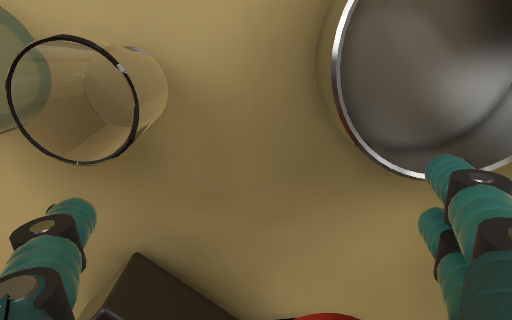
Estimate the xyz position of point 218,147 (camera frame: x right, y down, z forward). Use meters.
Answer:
(-0.021, -0.007, 0.173)

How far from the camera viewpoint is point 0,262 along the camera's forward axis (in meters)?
0.20

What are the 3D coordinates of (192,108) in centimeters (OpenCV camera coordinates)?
(-3.4, -2.7, 16.6)

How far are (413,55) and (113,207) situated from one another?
0.18m

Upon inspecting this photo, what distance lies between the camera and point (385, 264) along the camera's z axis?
199 millimetres

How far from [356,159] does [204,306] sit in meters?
0.13

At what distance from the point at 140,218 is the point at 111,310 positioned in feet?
0.17

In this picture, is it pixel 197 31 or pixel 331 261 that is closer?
pixel 197 31

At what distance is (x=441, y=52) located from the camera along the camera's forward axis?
15.2cm

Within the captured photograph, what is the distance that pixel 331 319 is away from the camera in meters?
0.10

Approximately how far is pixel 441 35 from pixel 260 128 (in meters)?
0.10

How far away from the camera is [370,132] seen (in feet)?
0.54

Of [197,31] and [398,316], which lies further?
[398,316]

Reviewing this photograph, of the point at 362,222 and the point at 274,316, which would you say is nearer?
the point at 362,222

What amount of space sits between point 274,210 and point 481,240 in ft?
0.41

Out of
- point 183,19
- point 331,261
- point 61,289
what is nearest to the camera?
point 61,289

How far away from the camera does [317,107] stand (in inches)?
6.50

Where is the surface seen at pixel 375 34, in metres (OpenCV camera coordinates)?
(0.057, -0.060, 0.149)

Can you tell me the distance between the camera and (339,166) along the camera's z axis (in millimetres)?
177

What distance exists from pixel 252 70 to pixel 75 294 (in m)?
0.12

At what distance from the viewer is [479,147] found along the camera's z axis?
0.491ft

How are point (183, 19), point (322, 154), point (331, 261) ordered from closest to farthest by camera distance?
1. point (183, 19)
2. point (322, 154)
3. point (331, 261)

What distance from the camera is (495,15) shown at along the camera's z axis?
146 millimetres
